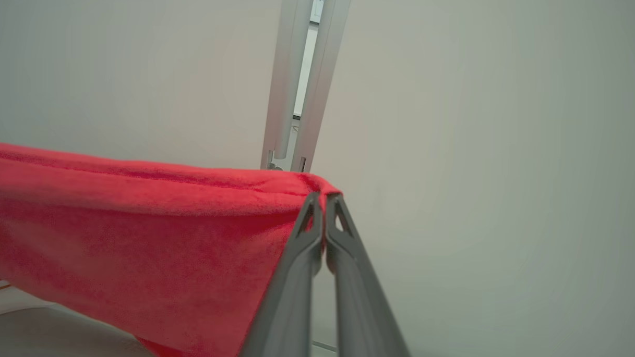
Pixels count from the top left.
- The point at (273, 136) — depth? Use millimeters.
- ~400 mm
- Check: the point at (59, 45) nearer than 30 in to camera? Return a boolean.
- True
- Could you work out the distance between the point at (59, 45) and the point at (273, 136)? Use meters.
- ~0.346 m
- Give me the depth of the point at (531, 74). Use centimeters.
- ~33.2 cm
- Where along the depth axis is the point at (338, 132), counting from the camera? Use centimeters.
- ~38.9 cm
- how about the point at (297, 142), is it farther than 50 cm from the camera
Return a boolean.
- False
